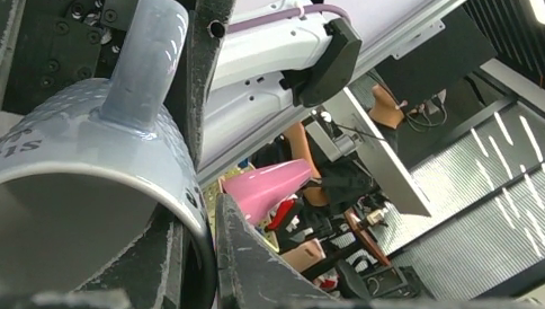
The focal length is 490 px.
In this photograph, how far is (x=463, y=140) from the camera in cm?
492.3

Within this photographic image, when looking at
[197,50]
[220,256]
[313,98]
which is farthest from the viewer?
[313,98]

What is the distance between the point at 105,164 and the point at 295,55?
0.382 m

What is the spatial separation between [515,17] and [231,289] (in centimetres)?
499.8

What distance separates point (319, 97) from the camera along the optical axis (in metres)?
0.558

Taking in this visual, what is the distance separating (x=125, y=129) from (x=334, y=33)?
37.8 cm

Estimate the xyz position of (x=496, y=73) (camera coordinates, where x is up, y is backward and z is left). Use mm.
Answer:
(786, -4970, -2142)

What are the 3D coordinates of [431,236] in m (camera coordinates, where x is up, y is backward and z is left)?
(-0.738, -4.643, -1.426)

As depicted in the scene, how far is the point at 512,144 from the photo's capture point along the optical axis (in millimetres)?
4698

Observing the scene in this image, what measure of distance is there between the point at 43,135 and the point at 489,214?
4.849 meters

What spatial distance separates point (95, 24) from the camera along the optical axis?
224 mm

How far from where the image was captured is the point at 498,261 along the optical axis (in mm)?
4322

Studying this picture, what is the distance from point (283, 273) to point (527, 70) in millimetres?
5291

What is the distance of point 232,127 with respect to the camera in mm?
541

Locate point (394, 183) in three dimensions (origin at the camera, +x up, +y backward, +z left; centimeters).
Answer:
(-6.6, -118.3, -28.0)

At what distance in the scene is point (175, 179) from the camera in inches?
4.61

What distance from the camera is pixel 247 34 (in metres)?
0.425

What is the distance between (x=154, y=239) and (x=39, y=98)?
150 mm

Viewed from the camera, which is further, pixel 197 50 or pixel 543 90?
pixel 543 90

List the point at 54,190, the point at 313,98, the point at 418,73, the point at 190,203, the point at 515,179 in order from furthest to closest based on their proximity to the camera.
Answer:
1. the point at 515,179
2. the point at 418,73
3. the point at 313,98
4. the point at 54,190
5. the point at 190,203

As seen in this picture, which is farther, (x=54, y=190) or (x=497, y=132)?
(x=497, y=132)

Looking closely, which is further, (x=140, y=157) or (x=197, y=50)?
(x=197, y=50)

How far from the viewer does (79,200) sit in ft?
0.482
